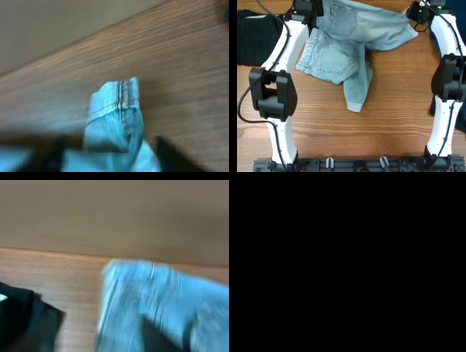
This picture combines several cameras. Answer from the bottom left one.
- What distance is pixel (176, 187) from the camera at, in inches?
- about 6.9 in
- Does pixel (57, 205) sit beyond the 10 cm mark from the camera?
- yes
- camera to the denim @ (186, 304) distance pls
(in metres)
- about 0.279 m
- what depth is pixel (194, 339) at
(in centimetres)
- about 25.6 cm
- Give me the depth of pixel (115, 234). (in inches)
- about 10.0 in
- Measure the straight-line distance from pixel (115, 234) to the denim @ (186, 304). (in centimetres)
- about 17.3 cm
